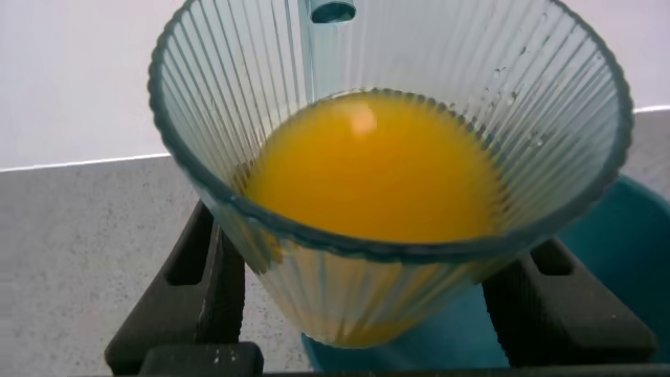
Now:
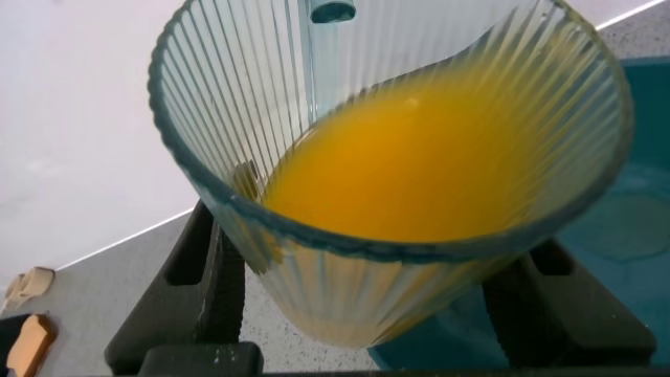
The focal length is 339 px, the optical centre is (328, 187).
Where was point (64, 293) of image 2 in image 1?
out of view
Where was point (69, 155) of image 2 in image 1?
out of view
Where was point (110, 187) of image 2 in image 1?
[40, 107]
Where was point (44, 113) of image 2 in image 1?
out of view
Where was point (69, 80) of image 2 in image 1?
out of view
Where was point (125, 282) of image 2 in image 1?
[26, 214]
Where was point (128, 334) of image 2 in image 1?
on the gripper
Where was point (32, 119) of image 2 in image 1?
out of view
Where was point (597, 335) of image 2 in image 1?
on the gripper
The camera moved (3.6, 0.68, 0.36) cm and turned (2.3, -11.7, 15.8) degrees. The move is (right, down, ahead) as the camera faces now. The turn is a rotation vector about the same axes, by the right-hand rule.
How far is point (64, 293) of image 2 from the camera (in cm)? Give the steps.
Match in image 1: out of view, so can't triangulate
Estimated depth ≈ 72.0 cm
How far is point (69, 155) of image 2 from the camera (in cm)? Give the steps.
Match in image 1: out of view, so can't triangulate
Estimated depth ≈ 45.1 cm
